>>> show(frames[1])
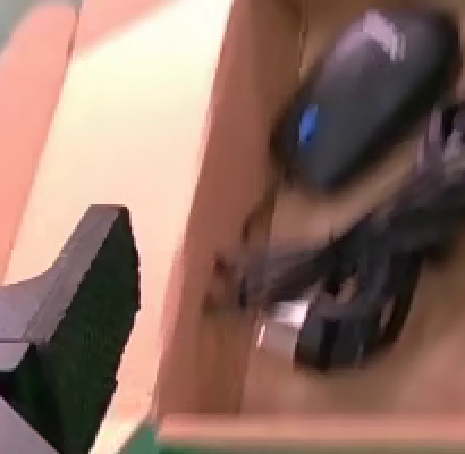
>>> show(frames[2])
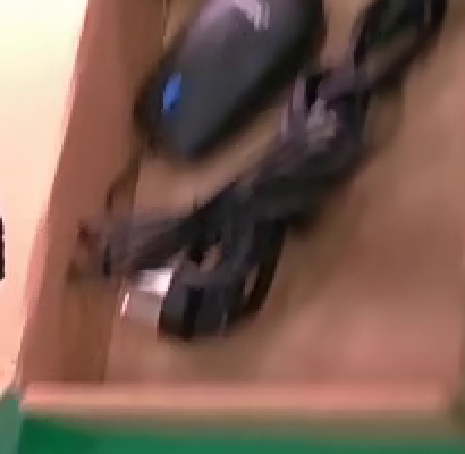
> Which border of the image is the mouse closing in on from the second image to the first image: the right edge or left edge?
right edge
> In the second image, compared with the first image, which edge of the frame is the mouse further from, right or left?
right
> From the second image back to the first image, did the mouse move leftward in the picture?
no
